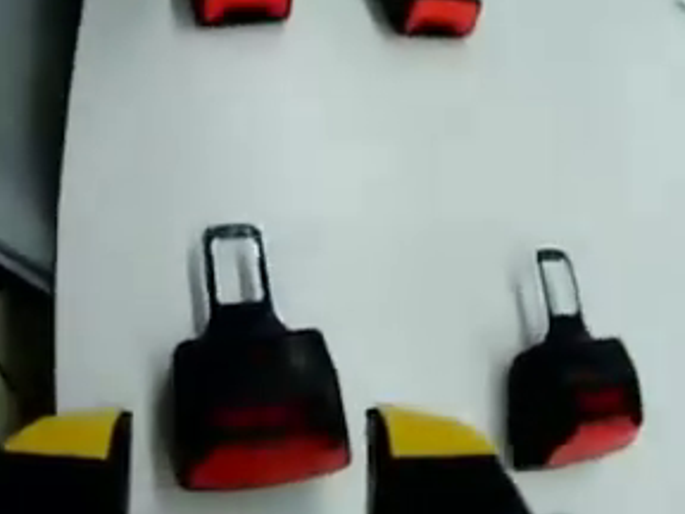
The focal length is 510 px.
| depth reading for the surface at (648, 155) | 27.6 cm |
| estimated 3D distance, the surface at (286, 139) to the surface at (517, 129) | 12.5 cm |
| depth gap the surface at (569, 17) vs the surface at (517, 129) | 8.0 cm |
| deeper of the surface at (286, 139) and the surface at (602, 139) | the surface at (602, 139) |
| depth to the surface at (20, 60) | 17.9 cm |
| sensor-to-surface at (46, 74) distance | 20.3 cm |
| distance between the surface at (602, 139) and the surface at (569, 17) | 12.8 cm |
